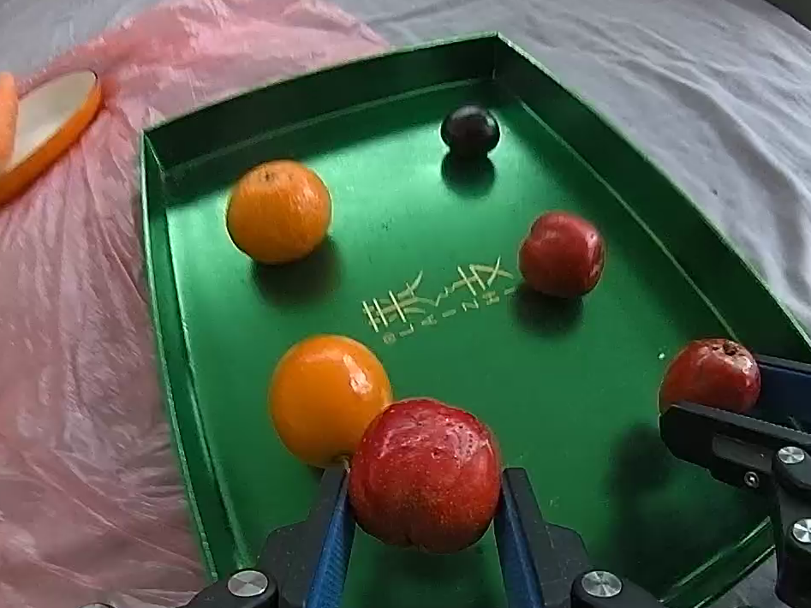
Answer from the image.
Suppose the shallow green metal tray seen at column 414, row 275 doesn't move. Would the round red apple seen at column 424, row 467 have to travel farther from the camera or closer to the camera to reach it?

farther

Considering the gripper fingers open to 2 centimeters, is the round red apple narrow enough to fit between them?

no

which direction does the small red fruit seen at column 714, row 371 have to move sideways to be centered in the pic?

left

